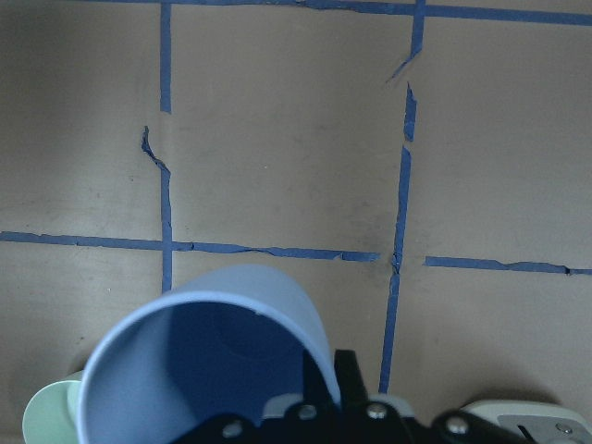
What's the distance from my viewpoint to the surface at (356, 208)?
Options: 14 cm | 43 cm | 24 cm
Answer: 43 cm
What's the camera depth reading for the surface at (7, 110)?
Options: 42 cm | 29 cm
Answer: 42 cm
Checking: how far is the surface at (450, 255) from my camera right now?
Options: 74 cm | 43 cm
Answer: 43 cm
